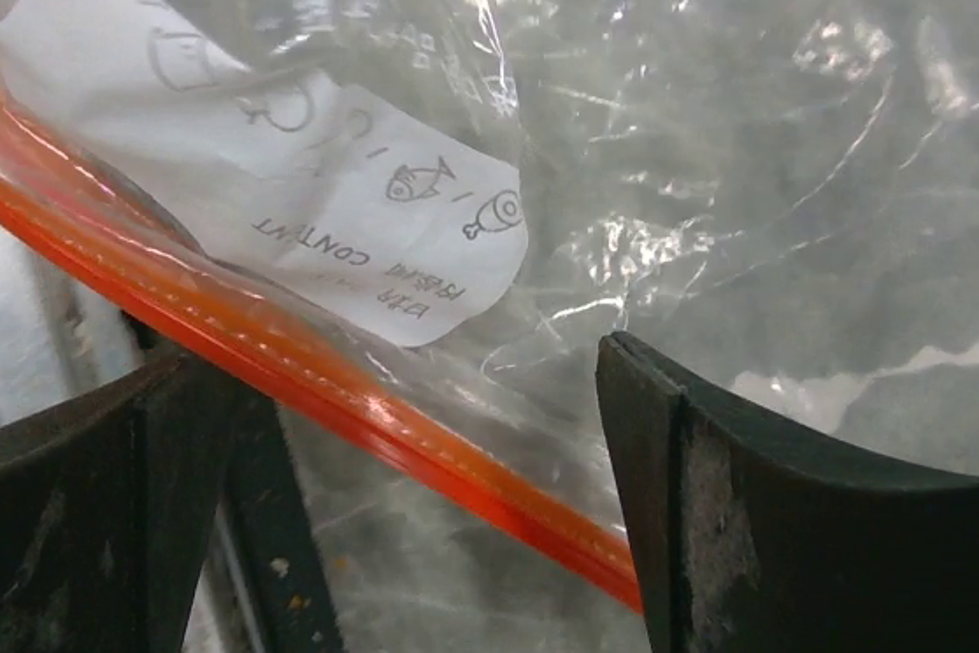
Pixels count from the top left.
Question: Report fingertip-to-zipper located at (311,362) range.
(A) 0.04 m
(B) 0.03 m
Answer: B

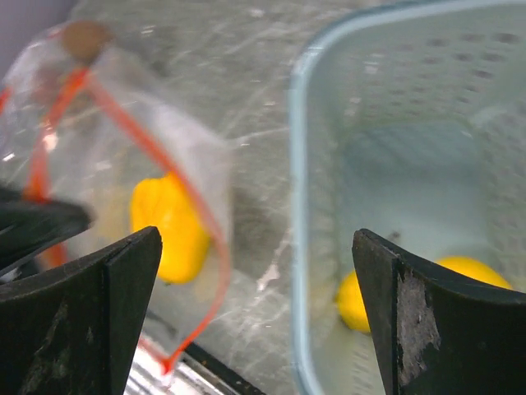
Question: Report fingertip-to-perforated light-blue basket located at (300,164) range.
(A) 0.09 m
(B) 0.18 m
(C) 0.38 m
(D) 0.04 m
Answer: A

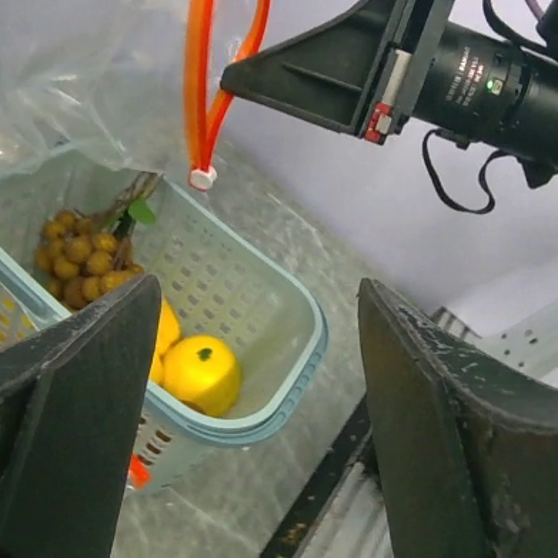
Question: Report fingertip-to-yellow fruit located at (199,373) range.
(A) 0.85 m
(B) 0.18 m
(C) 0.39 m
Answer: C

